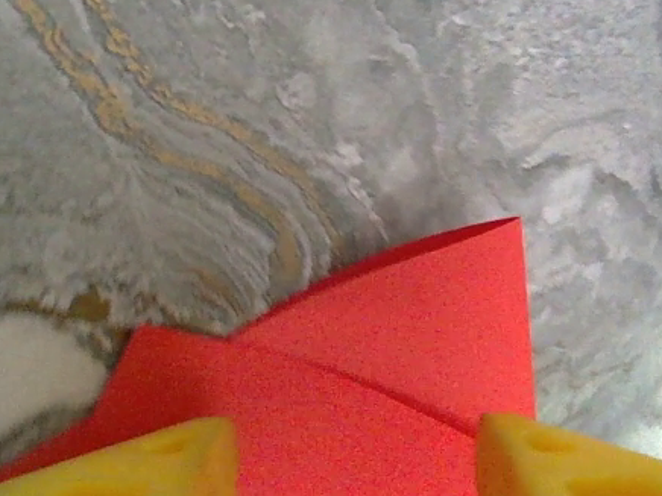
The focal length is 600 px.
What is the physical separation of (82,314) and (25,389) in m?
0.011

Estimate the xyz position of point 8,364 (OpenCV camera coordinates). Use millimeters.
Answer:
(-39, 14, 74)

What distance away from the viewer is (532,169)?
0.458 ft

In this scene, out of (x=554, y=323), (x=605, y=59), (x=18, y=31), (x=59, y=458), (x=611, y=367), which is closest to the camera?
(x=18, y=31)

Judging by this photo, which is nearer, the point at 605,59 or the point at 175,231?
the point at 175,231

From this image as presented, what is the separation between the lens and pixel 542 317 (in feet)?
0.565

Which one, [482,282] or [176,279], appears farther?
[482,282]

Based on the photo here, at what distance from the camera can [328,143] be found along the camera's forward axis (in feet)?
0.312

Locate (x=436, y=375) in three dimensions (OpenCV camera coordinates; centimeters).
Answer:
(2.0, 2.5, 11.6)

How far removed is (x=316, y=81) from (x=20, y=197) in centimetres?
4.4

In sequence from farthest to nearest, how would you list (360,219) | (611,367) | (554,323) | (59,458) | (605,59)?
(611,367)
(554,323)
(605,59)
(360,219)
(59,458)

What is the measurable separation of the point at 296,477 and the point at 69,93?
7.4 centimetres

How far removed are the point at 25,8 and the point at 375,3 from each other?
0.051 m

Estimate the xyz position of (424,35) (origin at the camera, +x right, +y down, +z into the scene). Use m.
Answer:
(0.016, -0.036, 0.100)

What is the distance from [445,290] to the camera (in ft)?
0.366

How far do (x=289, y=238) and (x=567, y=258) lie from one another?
10.4cm

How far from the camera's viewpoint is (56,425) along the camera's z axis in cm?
8.1

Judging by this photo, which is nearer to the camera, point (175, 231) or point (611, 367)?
point (175, 231)

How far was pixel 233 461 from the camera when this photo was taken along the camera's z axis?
0.316 ft

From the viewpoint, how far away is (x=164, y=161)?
7.8 centimetres

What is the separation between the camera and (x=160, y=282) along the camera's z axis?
8.4cm

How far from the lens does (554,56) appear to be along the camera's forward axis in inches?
5.08
